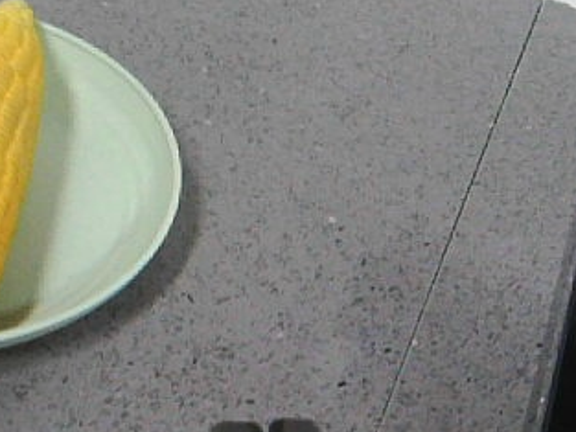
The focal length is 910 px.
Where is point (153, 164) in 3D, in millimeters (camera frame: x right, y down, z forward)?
(-58, -22, 395)

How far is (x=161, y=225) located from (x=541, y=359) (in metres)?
0.176

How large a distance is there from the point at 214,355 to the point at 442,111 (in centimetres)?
22.6

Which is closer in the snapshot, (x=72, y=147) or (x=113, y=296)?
(x=113, y=296)

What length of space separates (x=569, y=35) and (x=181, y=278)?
1.162 ft

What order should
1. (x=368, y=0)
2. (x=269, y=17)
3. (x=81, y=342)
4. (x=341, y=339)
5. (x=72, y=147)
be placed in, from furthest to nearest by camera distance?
(x=368, y=0)
(x=269, y=17)
(x=72, y=147)
(x=341, y=339)
(x=81, y=342)

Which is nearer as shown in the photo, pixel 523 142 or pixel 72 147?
pixel 72 147

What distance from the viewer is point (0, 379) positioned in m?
0.323

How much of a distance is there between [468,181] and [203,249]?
15.7cm

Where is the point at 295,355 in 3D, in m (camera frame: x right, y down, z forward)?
(0.003, 0.057, 0.364)

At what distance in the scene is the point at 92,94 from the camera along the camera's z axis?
41.7 centimetres

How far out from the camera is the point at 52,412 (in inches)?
12.53

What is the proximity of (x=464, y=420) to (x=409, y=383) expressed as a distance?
0.085ft

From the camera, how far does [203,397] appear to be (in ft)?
1.111

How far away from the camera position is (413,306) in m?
0.401

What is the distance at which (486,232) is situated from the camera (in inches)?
17.64

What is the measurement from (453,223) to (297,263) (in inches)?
3.63

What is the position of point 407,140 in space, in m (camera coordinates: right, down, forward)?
(0.063, -0.040, 0.484)

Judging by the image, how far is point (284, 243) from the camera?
406mm

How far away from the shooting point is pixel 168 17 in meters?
0.506

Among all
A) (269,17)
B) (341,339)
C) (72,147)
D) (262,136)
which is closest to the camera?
(341,339)

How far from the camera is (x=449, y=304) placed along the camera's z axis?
0.408 m

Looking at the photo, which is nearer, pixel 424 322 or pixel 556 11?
pixel 424 322
